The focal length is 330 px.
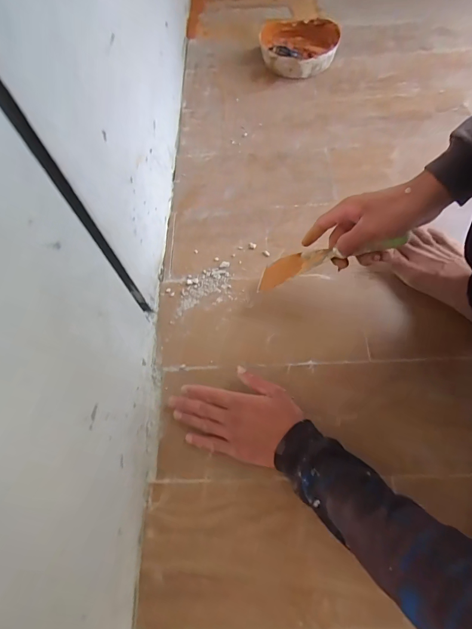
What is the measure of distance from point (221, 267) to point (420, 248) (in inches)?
12.17

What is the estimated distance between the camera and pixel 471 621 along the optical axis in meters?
0.24

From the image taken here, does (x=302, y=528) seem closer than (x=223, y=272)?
Yes

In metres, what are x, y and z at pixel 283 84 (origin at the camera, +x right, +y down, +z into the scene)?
(0.108, -0.525, 0.761)

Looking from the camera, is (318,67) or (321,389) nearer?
(321,389)

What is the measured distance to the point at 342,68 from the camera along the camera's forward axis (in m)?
0.79

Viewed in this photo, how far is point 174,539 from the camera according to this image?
404 millimetres

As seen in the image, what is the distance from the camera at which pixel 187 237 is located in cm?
60.1

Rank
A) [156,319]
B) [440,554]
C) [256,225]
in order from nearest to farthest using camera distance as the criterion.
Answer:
[440,554] → [156,319] → [256,225]

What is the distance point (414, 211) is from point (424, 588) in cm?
34.1

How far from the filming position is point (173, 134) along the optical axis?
682mm

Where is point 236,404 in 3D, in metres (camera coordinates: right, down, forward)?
(0.000, 0.115, 0.428)

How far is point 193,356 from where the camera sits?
501 millimetres

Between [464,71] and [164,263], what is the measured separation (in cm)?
78.4

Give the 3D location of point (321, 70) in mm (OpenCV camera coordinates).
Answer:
(196, -559, 762)

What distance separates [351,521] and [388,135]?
699mm

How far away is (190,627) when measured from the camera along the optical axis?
14.52 inches

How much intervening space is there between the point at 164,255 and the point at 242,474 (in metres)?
0.37

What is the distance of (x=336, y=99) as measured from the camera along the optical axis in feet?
2.46

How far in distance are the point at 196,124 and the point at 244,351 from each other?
53.6 centimetres

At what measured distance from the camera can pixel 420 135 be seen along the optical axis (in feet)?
2.24

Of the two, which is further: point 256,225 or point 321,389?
point 256,225

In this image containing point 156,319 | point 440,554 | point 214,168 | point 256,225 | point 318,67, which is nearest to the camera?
point 440,554
